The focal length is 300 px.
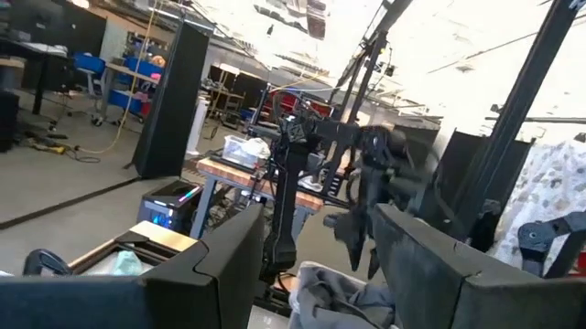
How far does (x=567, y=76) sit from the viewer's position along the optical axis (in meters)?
3.64

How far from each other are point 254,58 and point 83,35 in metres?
2.48

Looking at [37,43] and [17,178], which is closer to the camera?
[17,178]

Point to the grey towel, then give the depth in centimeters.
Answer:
(334,292), 61.7 centimeters

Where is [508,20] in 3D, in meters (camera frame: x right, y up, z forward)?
(2.614, 1.794, 3.585)

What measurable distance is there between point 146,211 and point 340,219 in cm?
162.1

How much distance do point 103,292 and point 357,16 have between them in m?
5.00

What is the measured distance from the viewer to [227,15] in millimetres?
5034

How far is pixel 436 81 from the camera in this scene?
4.67 m

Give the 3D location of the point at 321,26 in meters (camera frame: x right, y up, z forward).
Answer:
(0.448, 2.324, 4.891)

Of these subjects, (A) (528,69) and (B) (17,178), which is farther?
(B) (17,178)

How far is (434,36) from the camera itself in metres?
4.39

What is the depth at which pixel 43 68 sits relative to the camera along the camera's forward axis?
356.7 cm

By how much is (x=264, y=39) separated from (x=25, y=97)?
11.551ft

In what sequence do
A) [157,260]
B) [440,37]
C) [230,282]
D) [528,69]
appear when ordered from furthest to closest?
[440,37] > [157,260] > [528,69] > [230,282]

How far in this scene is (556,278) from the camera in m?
2.02

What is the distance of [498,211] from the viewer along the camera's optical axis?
258.5cm

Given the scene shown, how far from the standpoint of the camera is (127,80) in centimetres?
473.8
